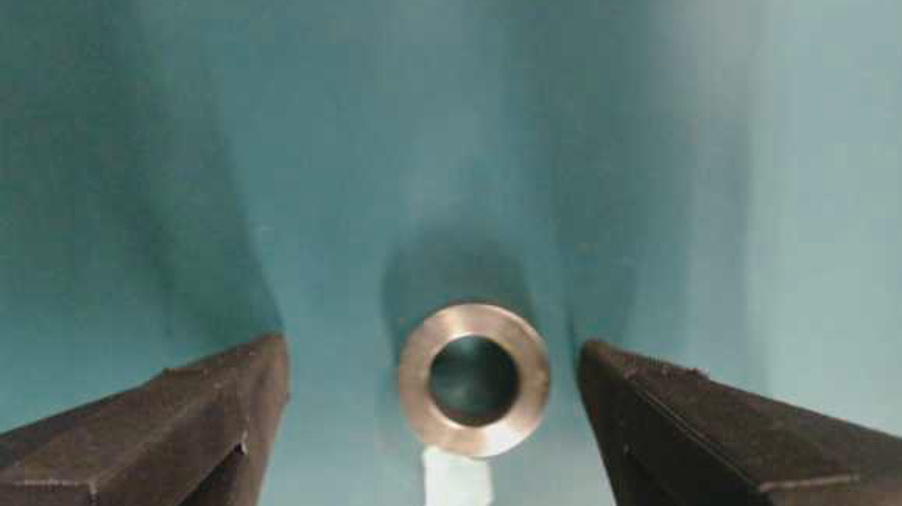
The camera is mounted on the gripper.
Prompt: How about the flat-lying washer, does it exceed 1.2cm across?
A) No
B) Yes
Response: B

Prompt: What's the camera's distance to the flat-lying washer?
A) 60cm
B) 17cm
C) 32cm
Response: B

